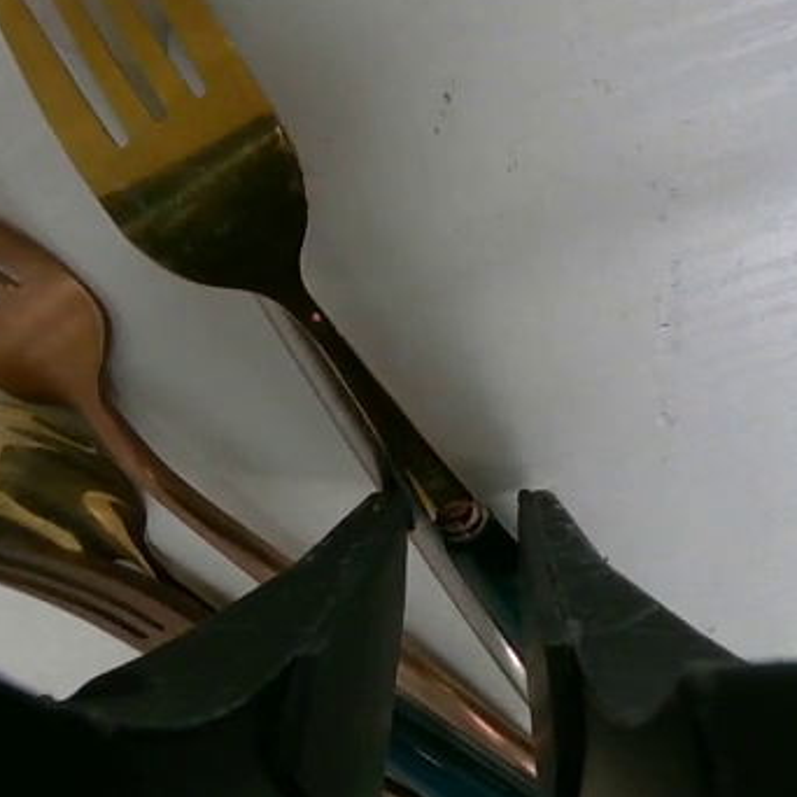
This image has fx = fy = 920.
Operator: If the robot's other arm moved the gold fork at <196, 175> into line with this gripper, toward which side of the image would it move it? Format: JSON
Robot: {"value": "right"}
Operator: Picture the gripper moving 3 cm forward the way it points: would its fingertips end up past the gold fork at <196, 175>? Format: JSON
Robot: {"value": true}
